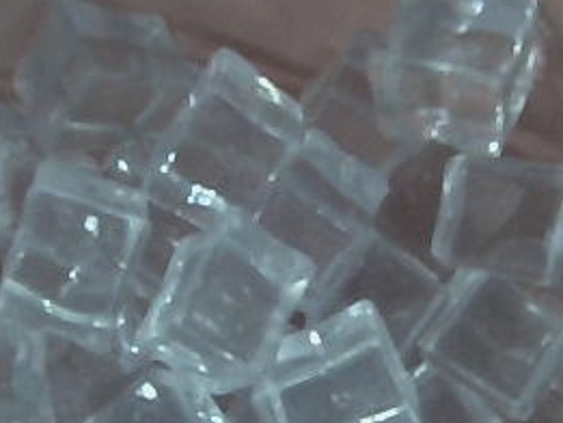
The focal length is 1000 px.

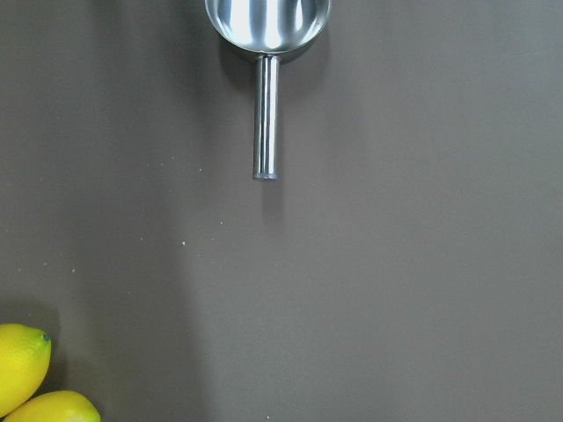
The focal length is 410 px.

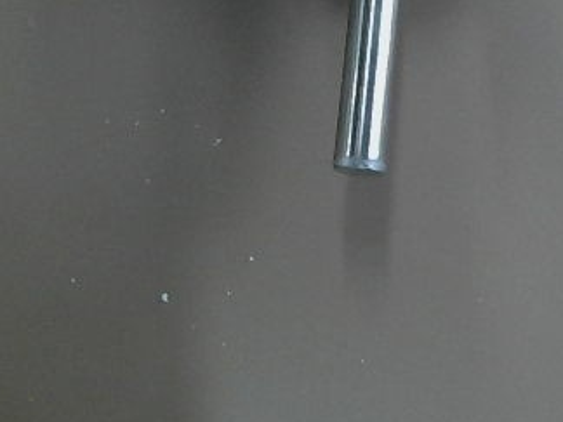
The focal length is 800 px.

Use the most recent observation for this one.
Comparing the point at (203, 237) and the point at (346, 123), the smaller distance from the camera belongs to the point at (346, 123).
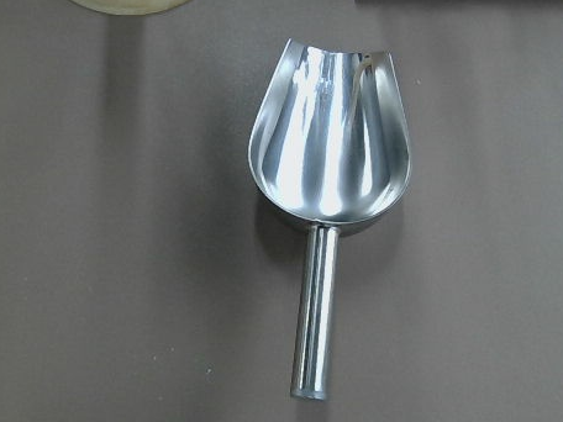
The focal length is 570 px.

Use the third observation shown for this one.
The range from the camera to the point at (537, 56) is 12.7 in.
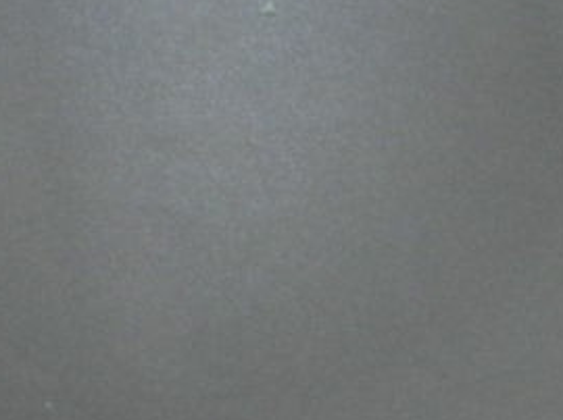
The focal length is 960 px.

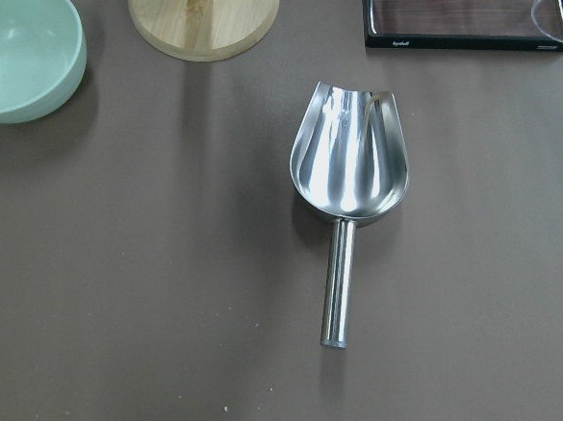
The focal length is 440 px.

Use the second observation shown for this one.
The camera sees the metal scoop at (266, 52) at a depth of 11.8 in.
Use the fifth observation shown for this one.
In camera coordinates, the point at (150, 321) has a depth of 7.1 in.
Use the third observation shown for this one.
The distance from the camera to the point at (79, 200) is 13.1 in.
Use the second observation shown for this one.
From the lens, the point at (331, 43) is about 13.8 in away.
